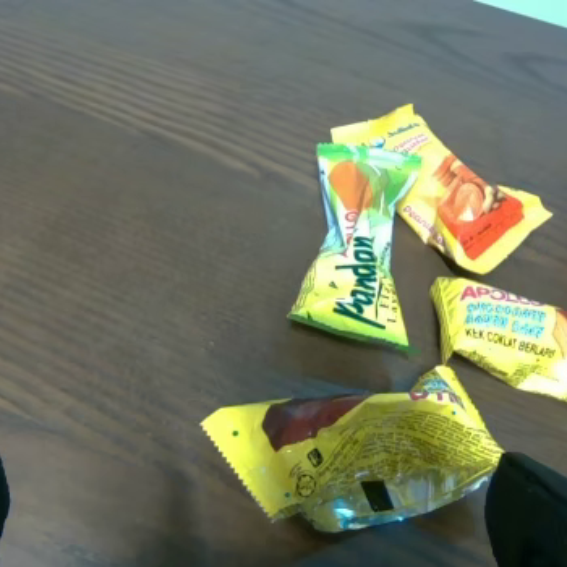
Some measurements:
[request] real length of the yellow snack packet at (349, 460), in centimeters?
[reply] 9.2 cm.
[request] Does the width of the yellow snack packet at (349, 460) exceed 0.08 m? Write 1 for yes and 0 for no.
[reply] 0
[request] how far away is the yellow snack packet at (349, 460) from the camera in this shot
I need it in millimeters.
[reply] 181 mm.
